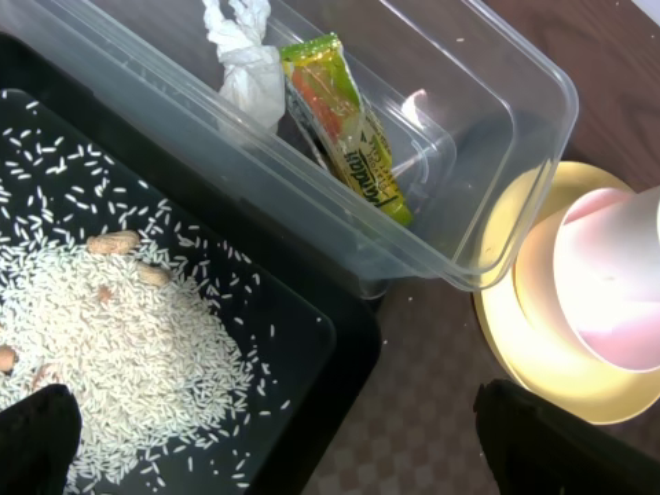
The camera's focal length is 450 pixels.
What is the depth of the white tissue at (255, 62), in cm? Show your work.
Physical size ≈ 3.2 cm
Endpoints: (224, 68), (278, 58)
Size in pixels = √((278 - 224)² + (68 - 58)²) = 55 px
Distance = focal length · physical size / size in pixels = 450 · 3.2 / 55 = 26.2 cm
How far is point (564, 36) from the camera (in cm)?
38.6
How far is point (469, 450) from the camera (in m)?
0.286
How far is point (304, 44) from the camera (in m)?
0.281
